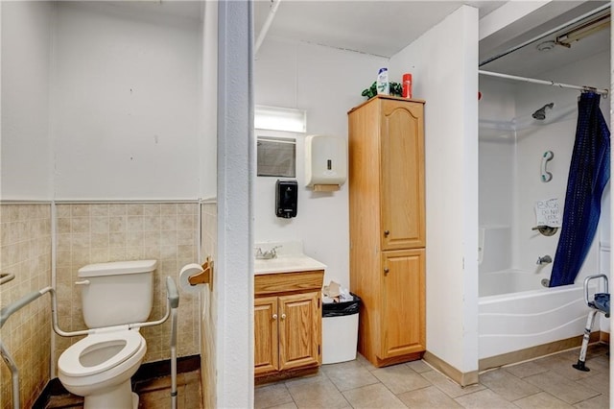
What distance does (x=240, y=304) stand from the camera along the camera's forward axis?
815 millimetres

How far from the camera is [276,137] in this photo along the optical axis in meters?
2.58

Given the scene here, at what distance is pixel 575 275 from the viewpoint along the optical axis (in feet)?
9.04

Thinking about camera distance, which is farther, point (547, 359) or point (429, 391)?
point (547, 359)

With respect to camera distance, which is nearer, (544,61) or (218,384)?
(218,384)

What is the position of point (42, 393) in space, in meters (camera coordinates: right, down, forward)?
(-1.62, 1.16, 1.95)

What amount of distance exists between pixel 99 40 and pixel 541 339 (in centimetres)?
394

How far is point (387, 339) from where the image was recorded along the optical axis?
7.68 ft

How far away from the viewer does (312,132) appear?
8.82 ft

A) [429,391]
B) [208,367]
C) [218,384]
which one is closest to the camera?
[218,384]

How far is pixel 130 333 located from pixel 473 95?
269 cm

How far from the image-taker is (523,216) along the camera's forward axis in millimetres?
3467

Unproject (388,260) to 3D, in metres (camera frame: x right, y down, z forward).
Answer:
(0.61, 0.42, 2.38)

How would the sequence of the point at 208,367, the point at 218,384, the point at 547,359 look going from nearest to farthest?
the point at 218,384 < the point at 208,367 < the point at 547,359

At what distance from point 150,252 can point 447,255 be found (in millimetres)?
2132

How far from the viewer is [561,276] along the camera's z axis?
106 inches

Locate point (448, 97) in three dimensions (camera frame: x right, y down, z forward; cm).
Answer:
(101, -76, 226)

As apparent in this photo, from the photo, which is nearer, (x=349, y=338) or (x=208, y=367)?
(x=208, y=367)

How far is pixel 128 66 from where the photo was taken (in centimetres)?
226

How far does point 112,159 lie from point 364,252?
6.48 feet

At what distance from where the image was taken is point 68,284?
2.11 metres

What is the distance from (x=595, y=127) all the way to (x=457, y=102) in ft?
4.66

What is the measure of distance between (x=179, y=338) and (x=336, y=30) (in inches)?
103
